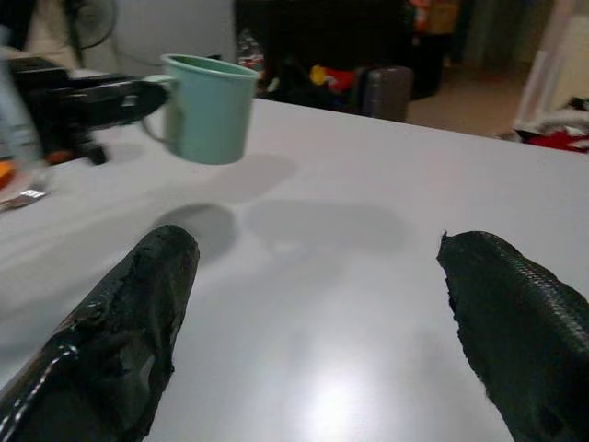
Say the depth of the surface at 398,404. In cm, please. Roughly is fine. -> 19
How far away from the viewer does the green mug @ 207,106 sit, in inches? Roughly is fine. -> 11
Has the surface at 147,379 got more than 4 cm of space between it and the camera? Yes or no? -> yes
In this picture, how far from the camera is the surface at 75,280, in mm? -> 271
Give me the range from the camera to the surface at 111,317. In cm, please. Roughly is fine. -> 6
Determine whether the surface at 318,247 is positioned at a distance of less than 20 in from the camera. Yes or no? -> yes
